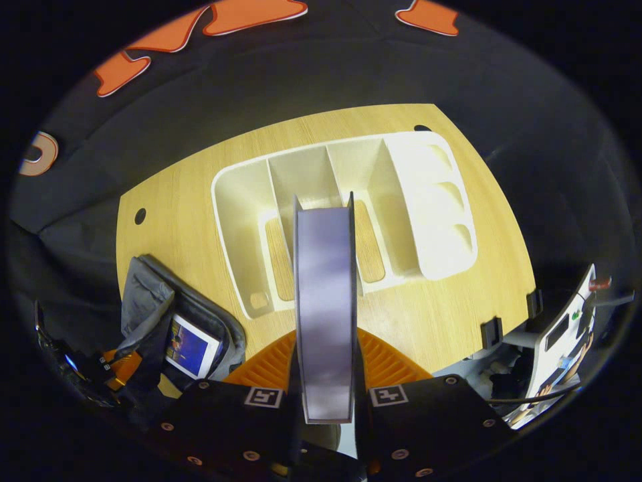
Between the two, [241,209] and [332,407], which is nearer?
[332,407]

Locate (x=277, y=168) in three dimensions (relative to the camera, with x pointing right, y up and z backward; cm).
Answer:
(-5.9, 11.2, -27.2)

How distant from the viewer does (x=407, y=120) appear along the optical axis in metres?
0.441

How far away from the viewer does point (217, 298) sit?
0.391 meters

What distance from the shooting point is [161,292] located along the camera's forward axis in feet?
1.106

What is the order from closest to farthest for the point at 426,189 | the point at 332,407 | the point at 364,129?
1. the point at 332,407
2. the point at 426,189
3. the point at 364,129

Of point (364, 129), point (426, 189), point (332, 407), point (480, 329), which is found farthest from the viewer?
point (364, 129)

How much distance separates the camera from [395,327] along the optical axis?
347 mm

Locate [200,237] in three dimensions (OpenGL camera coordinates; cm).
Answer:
(-26.8, 1.1, -42.3)

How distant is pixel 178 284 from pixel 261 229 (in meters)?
0.235

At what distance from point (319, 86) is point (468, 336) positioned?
0.675m

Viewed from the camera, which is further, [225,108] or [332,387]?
[225,108]

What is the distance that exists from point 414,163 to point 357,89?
0.313 m

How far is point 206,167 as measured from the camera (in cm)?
46.3

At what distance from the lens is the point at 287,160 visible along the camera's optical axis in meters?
0.260

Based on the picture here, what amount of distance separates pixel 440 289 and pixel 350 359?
0.326 m

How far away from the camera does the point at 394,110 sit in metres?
0.450

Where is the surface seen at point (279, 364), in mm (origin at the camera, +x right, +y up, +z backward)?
(-23, -75, -96)

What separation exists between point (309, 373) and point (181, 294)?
39.3 centimetres

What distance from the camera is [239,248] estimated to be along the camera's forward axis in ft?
0.978

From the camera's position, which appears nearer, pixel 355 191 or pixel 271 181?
pixel 271 181

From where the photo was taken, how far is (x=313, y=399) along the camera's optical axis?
0.331 feet

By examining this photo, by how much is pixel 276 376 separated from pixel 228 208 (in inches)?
10.41
